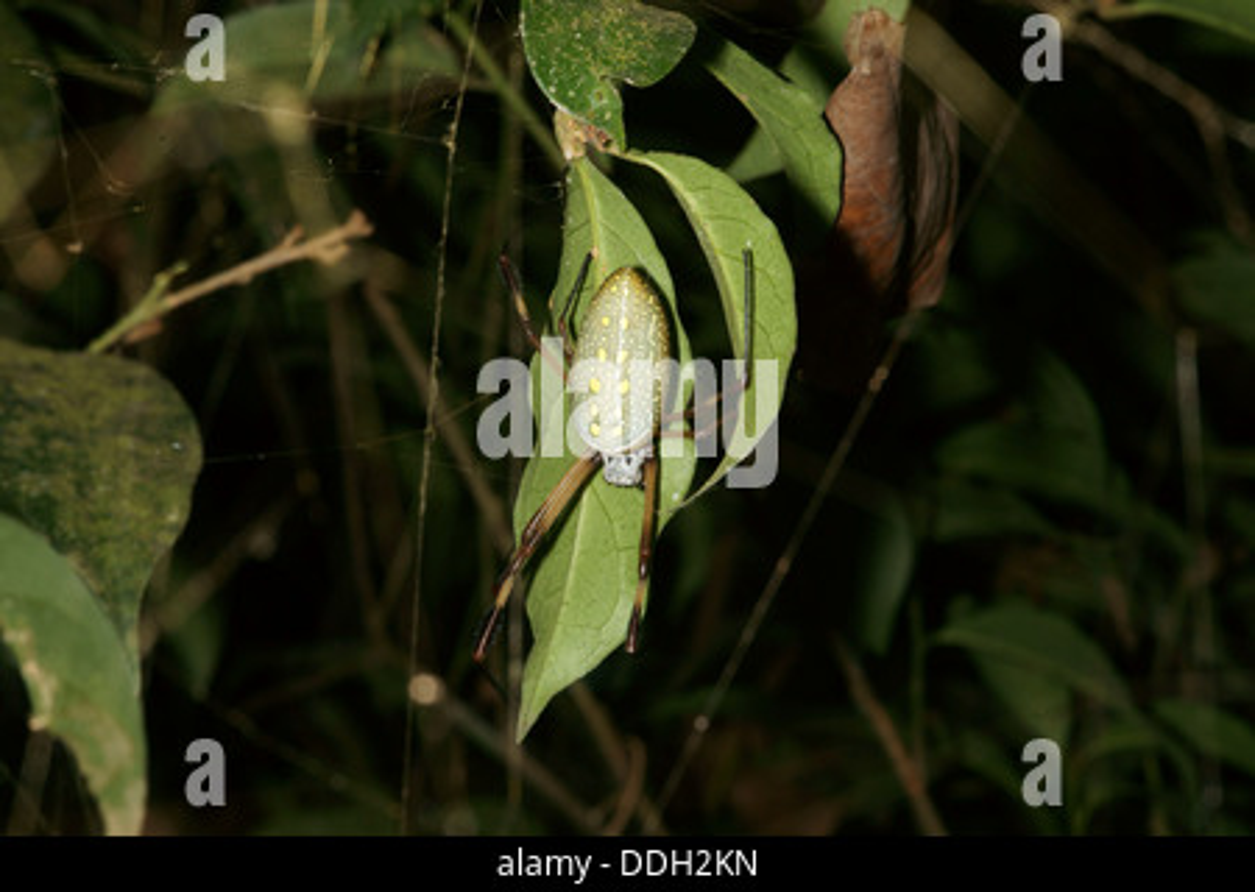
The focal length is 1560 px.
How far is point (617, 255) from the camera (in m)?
0.131
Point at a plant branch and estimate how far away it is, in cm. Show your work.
Position in the image: (227, 280)
Endpoints: (87, 347), (369, 221)
Apparent span = √((369 − 87)² + (347 − 221)²) = 309 px
Actual span ≈ 3.6 cm
Depth = focal length × actual span ÷ apparent span = 1560 × 3.6 ÷ 309 = 18.2 cm
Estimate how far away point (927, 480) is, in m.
0.262
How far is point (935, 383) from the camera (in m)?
0.252
